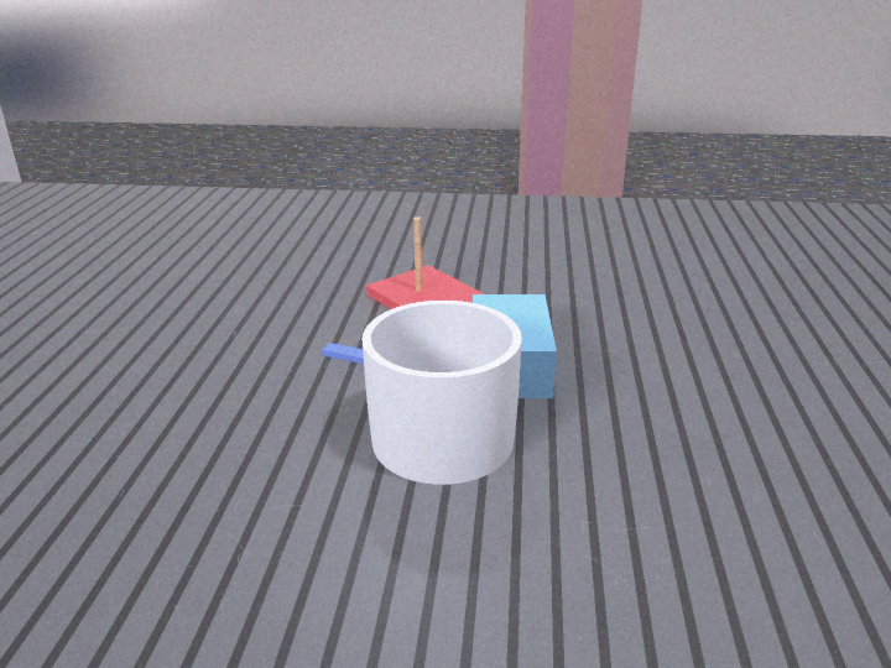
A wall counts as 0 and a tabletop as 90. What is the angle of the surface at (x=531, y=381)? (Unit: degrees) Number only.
0
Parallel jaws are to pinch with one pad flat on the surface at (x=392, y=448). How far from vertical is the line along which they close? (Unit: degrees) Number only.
87
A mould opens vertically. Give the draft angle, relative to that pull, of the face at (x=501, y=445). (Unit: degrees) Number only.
3
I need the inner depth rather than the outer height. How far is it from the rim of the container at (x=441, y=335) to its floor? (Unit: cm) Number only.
6.7
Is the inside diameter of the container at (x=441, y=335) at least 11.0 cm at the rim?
No
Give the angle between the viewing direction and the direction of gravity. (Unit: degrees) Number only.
61
